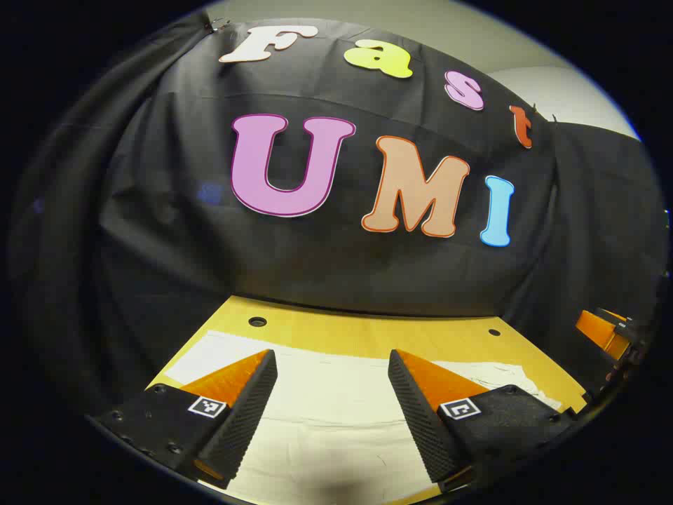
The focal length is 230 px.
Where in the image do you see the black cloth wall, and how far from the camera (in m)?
(343, 273), 0.601 m

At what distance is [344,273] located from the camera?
1.971 feet

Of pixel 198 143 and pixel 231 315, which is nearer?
pixel 198 143

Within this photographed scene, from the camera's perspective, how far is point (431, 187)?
0.52m

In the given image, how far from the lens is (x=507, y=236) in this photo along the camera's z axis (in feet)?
1.85

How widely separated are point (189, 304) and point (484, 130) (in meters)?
1.10

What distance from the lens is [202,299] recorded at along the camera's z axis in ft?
1.99

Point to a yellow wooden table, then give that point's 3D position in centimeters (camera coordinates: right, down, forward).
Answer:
[371, 333], at (9.7, 25.1, 57.1)

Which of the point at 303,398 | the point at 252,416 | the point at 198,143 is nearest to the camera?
the point at 252,416

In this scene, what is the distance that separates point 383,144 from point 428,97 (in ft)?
0.77

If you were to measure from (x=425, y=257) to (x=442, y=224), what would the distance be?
112 mm

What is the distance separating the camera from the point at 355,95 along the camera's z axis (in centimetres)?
42.2

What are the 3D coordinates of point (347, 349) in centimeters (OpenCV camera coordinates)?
(2.6, 25.9, 48.2)

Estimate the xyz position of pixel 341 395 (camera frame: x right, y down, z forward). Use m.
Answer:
(0.008, 0.287, 0.323)

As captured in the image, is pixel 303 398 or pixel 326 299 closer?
pixel 303 398

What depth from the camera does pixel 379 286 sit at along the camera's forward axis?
0.62 m

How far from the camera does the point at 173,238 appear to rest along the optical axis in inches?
20.11

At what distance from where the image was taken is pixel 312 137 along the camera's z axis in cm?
45.8

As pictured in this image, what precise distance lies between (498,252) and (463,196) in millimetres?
247
